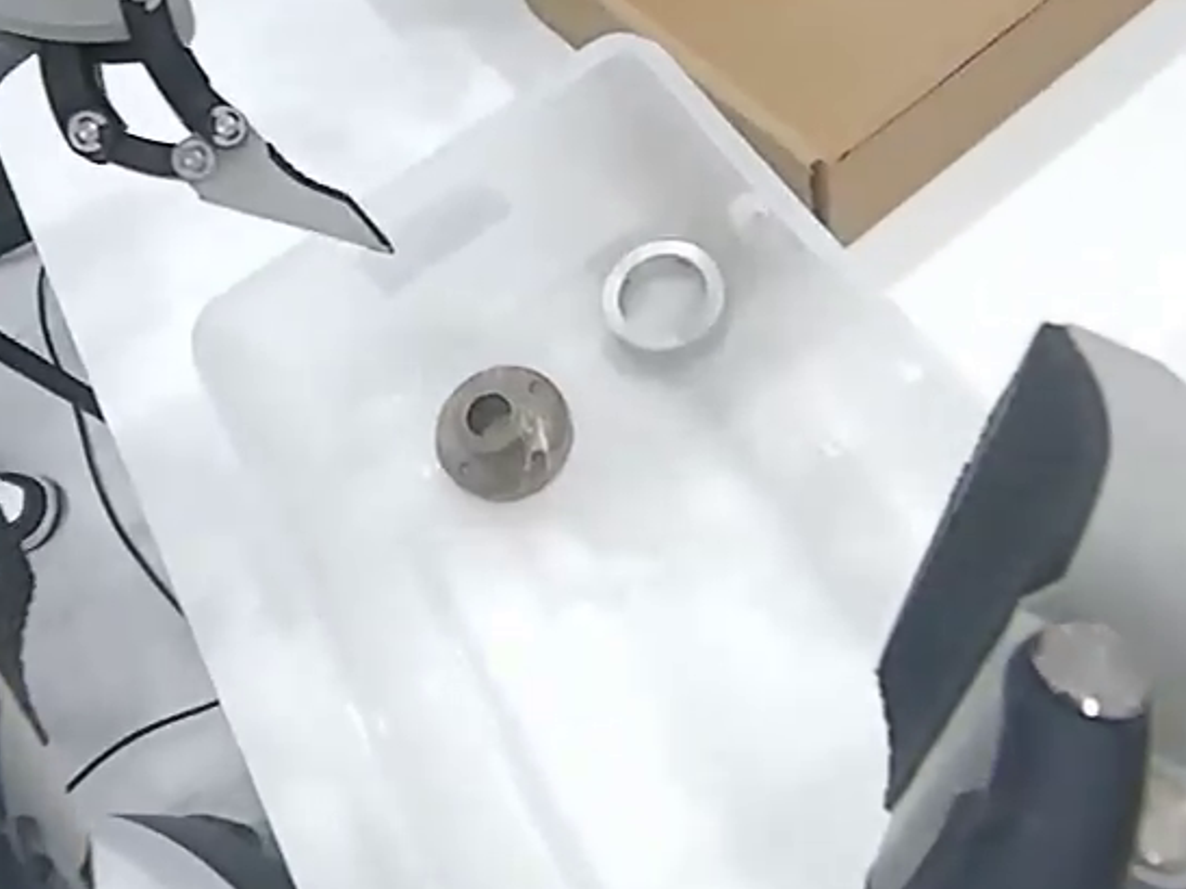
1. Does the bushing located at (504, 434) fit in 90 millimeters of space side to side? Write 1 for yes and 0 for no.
1
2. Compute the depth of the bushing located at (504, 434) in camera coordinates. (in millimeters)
The depth is 406 millimeters.
